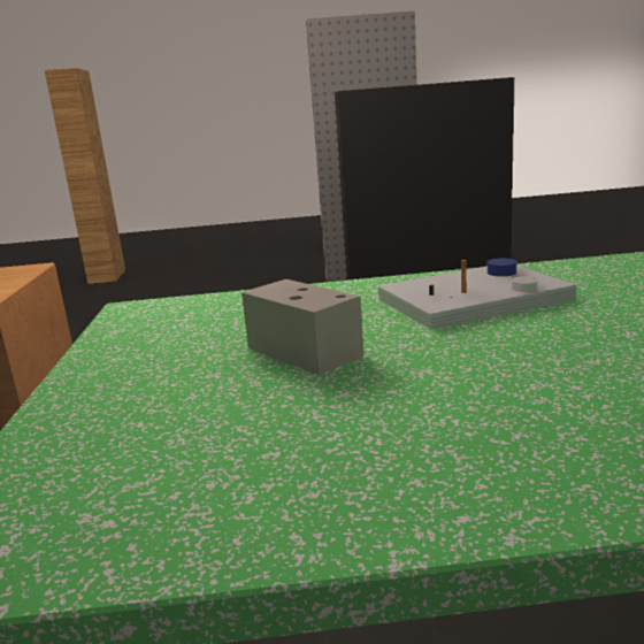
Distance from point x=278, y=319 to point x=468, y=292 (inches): 9 inches
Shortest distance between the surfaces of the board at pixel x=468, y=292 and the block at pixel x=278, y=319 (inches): 3 inches
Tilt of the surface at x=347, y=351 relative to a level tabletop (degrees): 90°
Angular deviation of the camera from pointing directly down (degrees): 71°
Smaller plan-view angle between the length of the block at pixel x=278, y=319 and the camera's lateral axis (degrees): 48°
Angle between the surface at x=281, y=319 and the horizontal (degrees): 90°
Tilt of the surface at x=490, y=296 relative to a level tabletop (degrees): 2°
